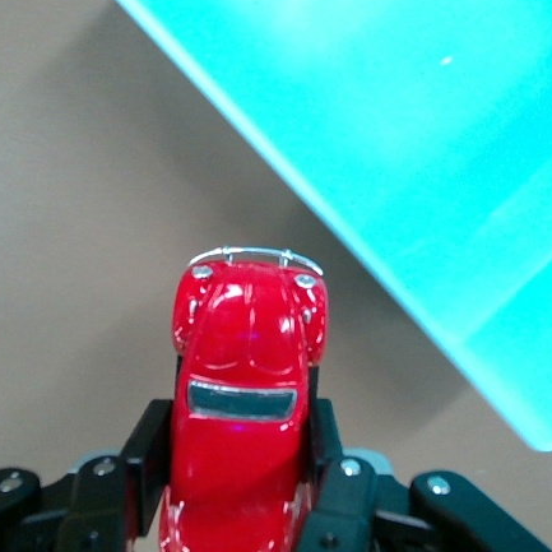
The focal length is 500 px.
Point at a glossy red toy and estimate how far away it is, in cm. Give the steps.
Location: (250, 312)
Opposite edges: (176, 397), (309, 406)
Apparent span = √((309 - 176)² + (406 - 397)²) = 133 px
Actual span ≈ 3.5 cm
Distance = focal length · actual span / apparent span = 500 · 3.5 / 133 = 13.2 cm
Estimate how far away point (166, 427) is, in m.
0.149
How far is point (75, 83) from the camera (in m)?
0.258
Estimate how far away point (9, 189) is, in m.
0.265
